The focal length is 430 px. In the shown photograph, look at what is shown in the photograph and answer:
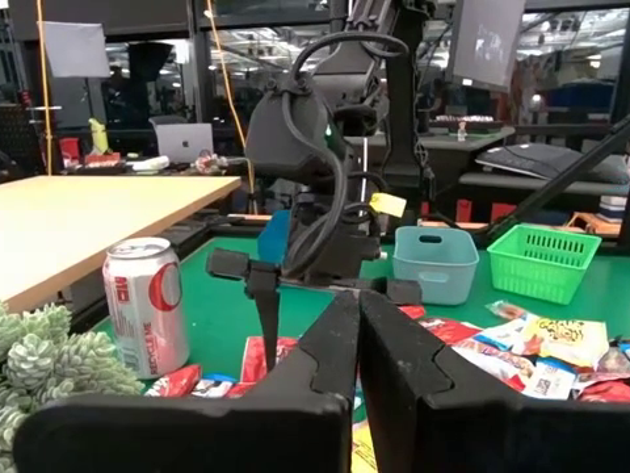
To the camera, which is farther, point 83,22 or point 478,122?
point 83,22

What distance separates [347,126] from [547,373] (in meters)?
0.274

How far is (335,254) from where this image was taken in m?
0.316

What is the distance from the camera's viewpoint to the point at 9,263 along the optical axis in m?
0.631

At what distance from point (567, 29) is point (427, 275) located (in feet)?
11.143

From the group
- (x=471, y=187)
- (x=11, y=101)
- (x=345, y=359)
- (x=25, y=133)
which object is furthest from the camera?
(x=11, y=101)

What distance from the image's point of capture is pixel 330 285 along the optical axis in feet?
1.193

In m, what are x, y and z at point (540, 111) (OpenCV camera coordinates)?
(1.687, -0.940, 3.234)

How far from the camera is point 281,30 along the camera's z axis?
3290mm

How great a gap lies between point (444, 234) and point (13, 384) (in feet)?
1.852

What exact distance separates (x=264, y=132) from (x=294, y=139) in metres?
0.026

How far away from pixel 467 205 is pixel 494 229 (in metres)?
0.353

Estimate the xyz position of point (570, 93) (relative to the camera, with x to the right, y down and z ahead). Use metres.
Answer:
(1.863, -1.040, 3.151)

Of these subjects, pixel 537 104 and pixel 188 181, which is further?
pixel 537 104

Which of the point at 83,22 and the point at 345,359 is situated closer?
the point at 345,359

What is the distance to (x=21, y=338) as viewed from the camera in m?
0.211

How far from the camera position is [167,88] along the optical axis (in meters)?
3.256

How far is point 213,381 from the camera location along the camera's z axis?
0.373 m

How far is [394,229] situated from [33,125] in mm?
2303

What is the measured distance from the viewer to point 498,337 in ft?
1.390

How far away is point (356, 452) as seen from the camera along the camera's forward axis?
297 millimetres

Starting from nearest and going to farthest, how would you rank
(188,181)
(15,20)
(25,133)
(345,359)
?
(345,359), (188,181), (25,133), (15,20)

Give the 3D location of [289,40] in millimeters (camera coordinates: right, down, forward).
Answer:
(-203, -1529, 3314)
